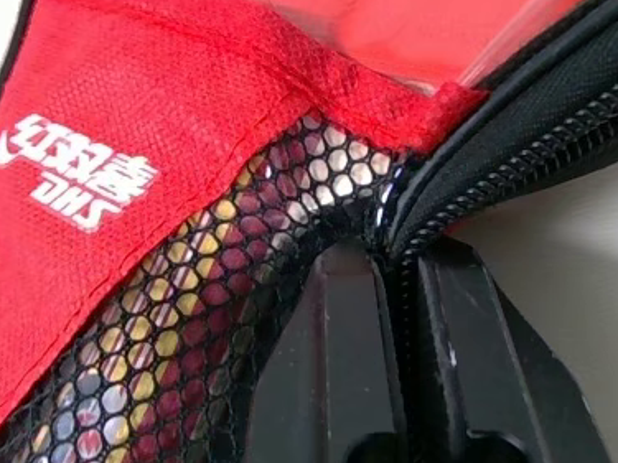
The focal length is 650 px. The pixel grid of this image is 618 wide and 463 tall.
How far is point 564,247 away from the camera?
0.317 feet

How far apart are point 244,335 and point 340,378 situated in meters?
0.031

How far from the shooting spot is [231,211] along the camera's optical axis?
99 mm

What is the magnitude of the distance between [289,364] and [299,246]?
0.030 metres

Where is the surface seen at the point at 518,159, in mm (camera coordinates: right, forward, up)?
(25, 77, 9)

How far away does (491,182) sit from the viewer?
0.078 m

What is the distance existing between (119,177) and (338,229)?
4.1 cm

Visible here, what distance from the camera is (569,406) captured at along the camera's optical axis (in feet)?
0.208

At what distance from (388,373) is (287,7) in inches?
3.20

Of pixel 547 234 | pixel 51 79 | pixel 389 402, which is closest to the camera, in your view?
pixel 389 402

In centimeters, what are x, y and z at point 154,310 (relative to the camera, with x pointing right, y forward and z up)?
(-2.3, 9.9, -1.2)

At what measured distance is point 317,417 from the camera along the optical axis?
0.062 meters

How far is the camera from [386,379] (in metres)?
0.065

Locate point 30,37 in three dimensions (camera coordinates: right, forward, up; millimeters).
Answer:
(-67, 154, 47)

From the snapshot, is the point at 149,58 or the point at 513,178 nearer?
the point at 513,178

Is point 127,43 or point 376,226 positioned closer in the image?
point 376,226

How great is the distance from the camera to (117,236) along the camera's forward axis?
106 mm

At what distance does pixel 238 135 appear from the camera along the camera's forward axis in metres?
0.101

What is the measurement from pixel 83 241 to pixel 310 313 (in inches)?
2.10

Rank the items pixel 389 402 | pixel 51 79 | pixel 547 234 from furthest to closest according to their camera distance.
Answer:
pixel 51 79
pixel 547 234
pixel 389 402

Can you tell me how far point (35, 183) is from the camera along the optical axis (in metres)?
0.126
